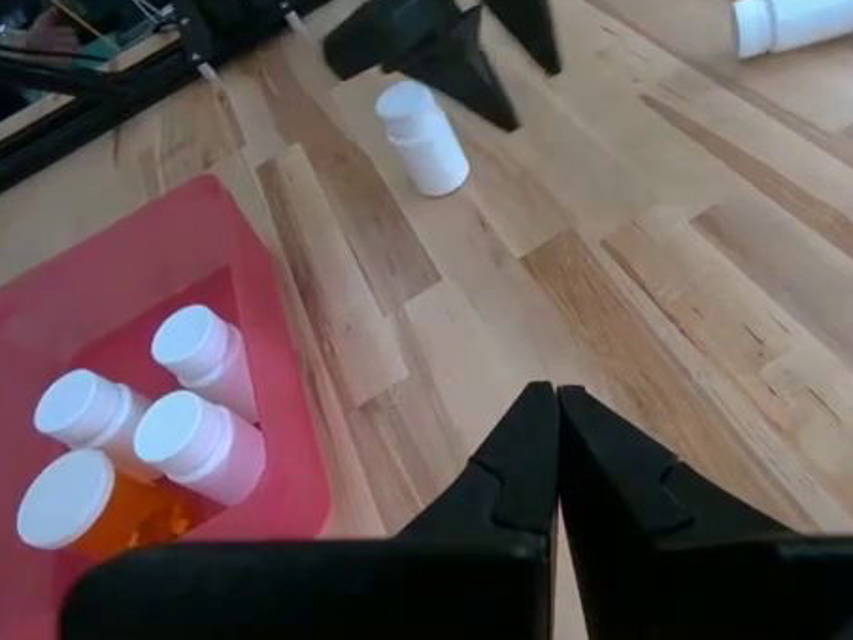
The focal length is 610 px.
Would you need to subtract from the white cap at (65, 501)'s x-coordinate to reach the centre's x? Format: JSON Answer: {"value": "no"}
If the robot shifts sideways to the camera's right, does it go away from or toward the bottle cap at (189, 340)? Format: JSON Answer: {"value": "away from"}
